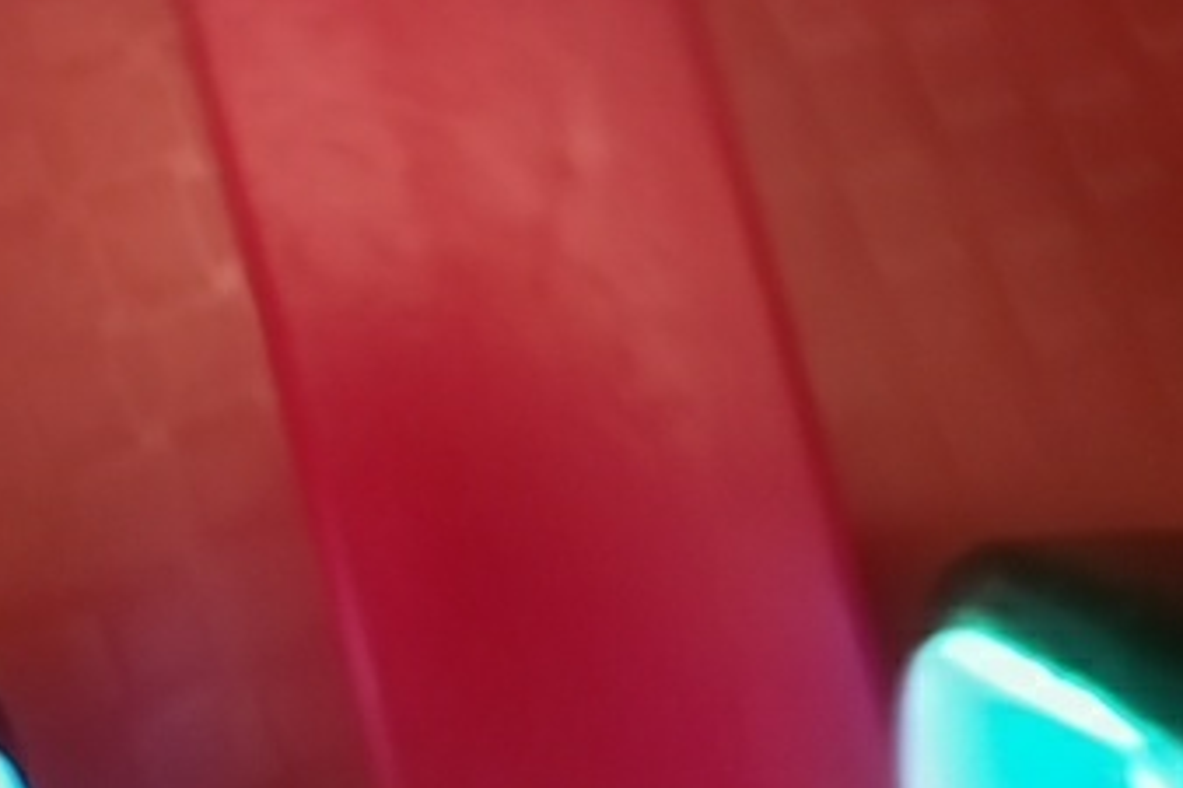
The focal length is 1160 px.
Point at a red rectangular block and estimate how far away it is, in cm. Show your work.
Position in the image: (544, 401)
Edges: (303, 473), (785, 350)
Span in the image = √((785 - 303)² + (473 - 350)²) = 497 px
Real span ≈ 3.5 cm
Depth = focal length × real span / span in the image = 1160 × 3.5 / 497 = 8.2 cm
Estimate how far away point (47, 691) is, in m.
0.08
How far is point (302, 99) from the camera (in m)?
0.08
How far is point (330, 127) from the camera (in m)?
0.08
